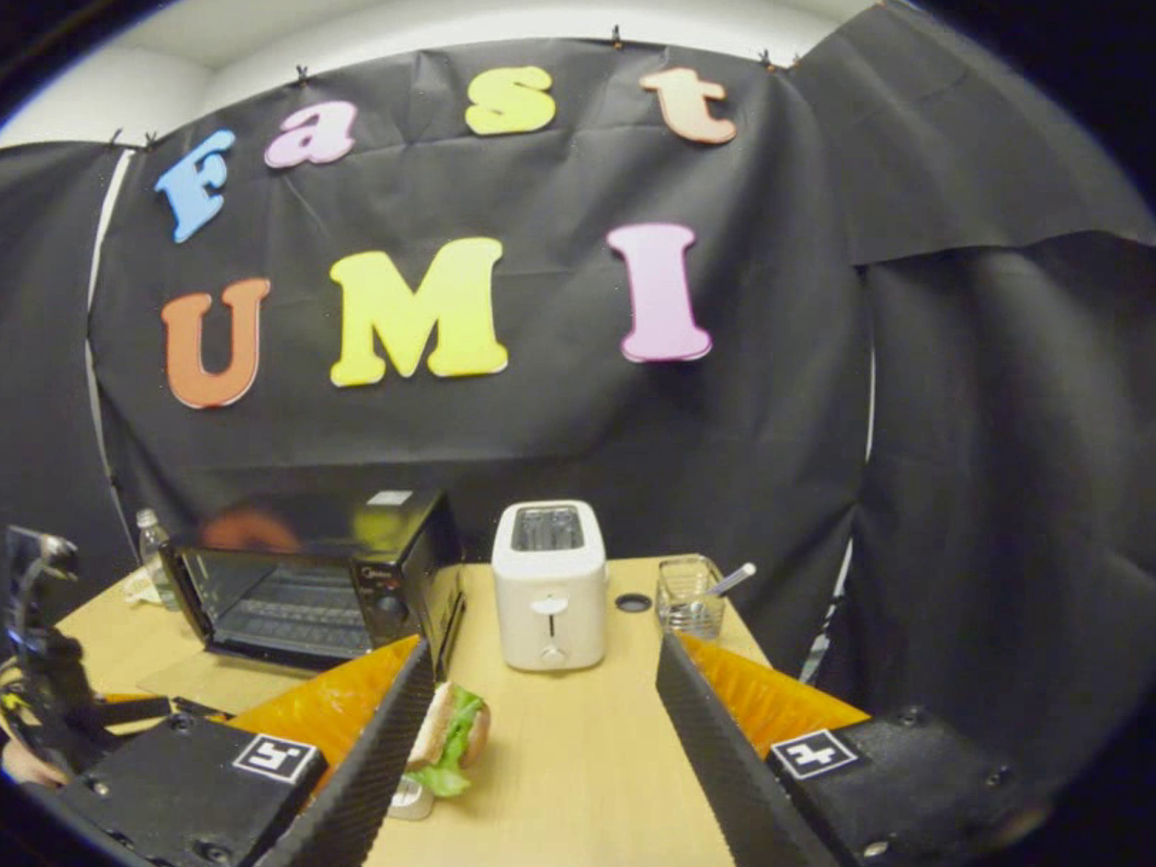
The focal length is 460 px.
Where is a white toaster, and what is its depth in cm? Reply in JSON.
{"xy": [551, 544], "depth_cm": 52.6}
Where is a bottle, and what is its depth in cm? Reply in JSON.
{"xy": [153, 534], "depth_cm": 47.1}
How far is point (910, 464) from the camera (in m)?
0.605
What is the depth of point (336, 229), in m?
0.758
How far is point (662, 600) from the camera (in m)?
0.534
